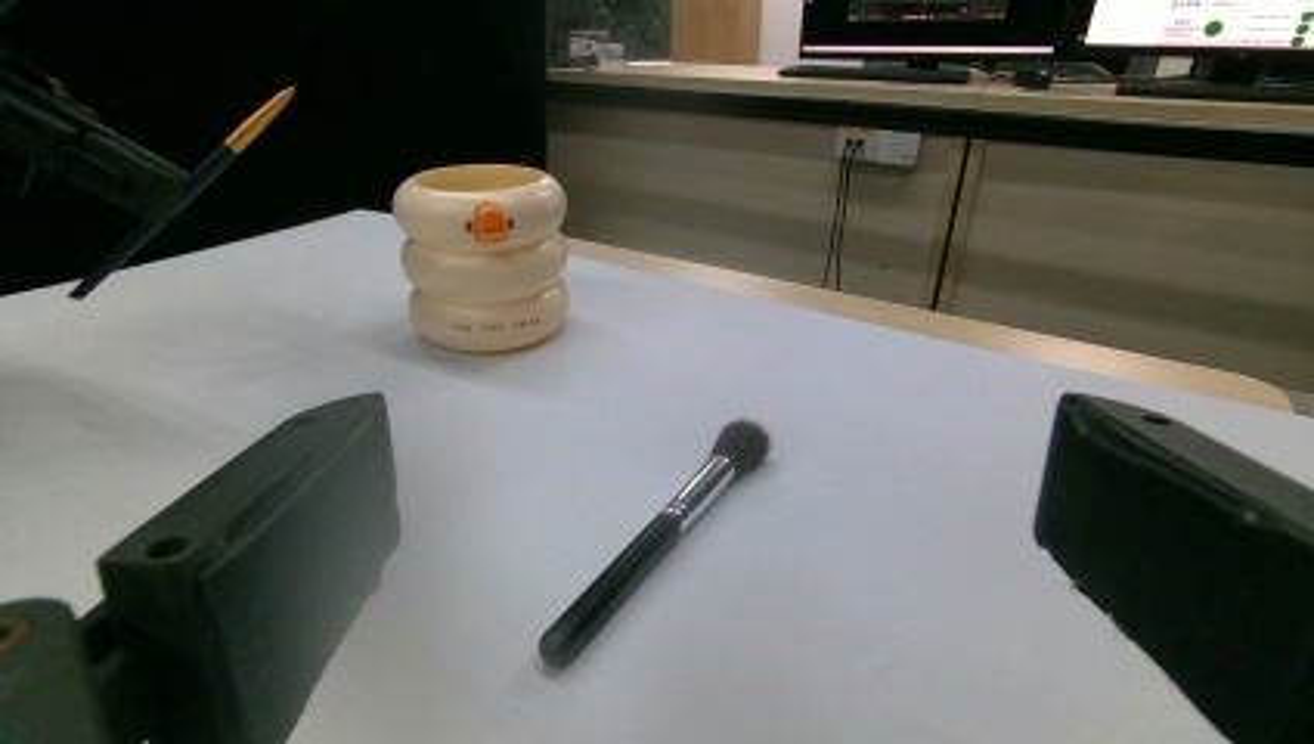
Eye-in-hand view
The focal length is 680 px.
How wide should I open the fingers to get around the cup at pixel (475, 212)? 9.7 cm
